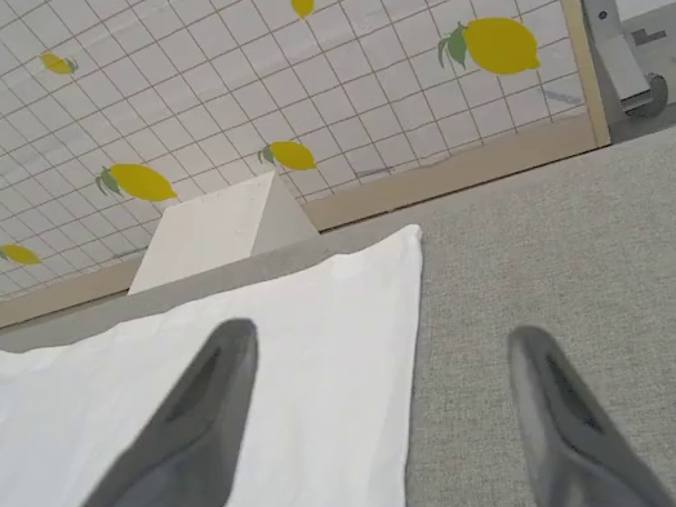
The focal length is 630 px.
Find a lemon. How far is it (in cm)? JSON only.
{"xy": [127, 178], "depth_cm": 102.9}
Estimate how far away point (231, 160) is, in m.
0.979
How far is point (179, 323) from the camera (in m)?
0.415
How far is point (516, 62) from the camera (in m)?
0.811
